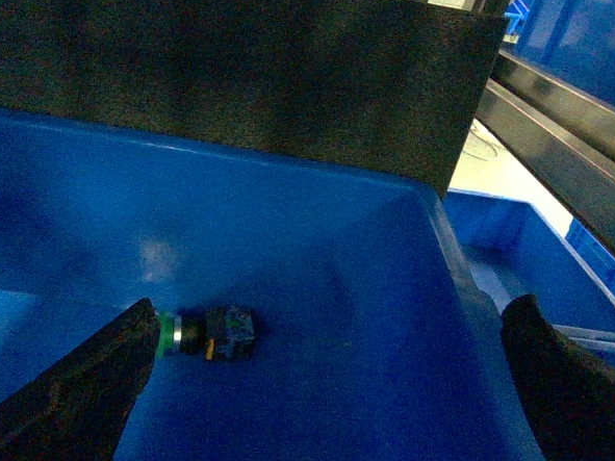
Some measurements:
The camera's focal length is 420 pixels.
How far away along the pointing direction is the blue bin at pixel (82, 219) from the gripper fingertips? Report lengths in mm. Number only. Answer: 199
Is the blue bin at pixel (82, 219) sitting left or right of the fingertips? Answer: left
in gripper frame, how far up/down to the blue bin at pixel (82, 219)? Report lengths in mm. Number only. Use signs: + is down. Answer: 91
